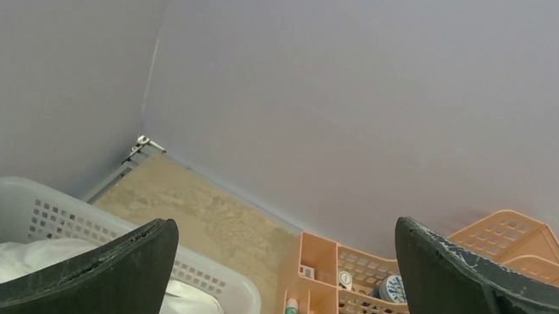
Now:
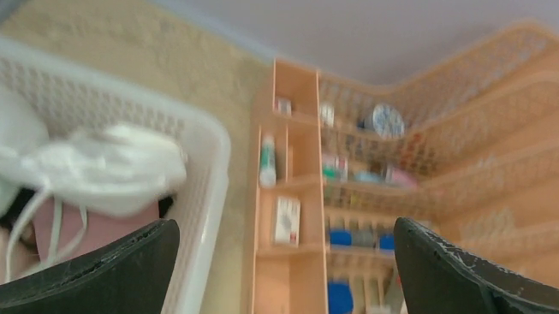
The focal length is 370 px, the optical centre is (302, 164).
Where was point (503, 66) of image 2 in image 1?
[498, 244]
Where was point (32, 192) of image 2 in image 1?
out of view
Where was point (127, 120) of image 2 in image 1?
[180, 277]
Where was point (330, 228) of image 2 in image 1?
out of view
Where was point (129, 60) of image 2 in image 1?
[185, 227]
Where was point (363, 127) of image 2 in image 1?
[378, 295]
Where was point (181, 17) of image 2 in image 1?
[229, 194]
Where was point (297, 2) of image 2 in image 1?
[322, 187]
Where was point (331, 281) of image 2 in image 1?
out of view
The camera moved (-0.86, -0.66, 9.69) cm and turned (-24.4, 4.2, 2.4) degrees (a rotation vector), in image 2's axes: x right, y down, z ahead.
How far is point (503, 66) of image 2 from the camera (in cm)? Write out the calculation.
In image 1: (498, 244)
Lens distortion: small
Corrected for the turn = (498, 244) rotated by (24.4, -4.2, -2.4) degrees = (465, 76)
Parallax in x = 465 - 503 = -38 px
Pixels from centre = 465 - 302 = 163 px
Depth = (focal length * move right - pixels from centre * move ahead) / parallax = (370 * (-0.86) - 163 * 9.69) / (-38) = (-318.2 - 1579.47) / (-38) = -1897.67 / (-38) = 49.9 cm
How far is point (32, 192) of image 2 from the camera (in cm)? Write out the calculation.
In image 1: out of view, so can't triangulate
Depth ≈ 30.2 cm
